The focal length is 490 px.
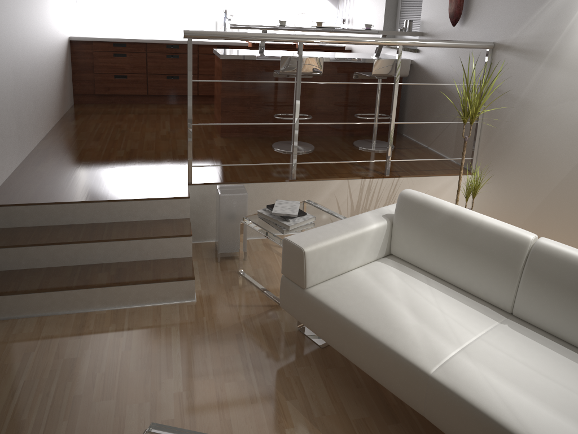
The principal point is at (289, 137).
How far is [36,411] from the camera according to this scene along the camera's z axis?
2.04 meters

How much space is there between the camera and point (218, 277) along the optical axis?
3129mm

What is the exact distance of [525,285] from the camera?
2.13 metres

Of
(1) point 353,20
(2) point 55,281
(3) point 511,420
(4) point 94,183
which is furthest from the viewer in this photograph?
(1) point 353,20

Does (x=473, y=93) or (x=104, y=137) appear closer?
(x=473, y=93)

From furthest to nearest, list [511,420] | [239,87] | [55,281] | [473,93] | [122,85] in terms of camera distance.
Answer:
[122,85] > [239,87] > [473,93] > [55,281] > [511,420]

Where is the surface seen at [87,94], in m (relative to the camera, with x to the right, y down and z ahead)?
(-2.44, -0.52, 5.98)

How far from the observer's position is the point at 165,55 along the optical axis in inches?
238

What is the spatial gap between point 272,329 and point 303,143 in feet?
7.16

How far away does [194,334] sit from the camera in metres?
2.57

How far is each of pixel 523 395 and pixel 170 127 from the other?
13.1 feet

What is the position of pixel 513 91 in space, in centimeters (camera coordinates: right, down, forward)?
(163, -33, 357)

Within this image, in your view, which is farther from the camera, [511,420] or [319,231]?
[319,231]

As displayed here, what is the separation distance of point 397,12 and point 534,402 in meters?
4.58

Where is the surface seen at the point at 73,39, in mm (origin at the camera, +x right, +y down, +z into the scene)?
(-2506, -1136, 5737)

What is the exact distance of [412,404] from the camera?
6.19 feet

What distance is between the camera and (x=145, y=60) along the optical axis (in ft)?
19.7

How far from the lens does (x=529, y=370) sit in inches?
71.9

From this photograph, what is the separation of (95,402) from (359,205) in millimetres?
2289

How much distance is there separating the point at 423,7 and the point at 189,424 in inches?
160

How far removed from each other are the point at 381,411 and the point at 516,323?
0.69m

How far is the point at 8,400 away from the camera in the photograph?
6.84 feet

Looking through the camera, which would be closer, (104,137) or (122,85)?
(104,137)
